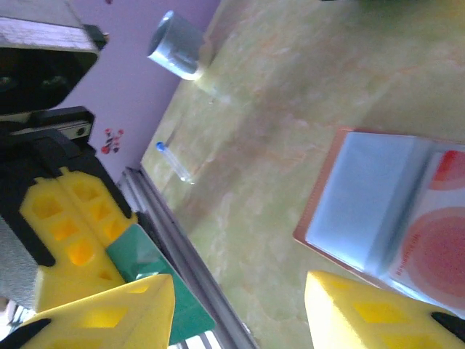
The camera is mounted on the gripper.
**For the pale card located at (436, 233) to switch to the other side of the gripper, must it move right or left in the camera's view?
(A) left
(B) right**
(A)

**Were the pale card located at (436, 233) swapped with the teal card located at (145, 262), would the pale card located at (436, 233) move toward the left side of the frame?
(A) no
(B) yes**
(B)

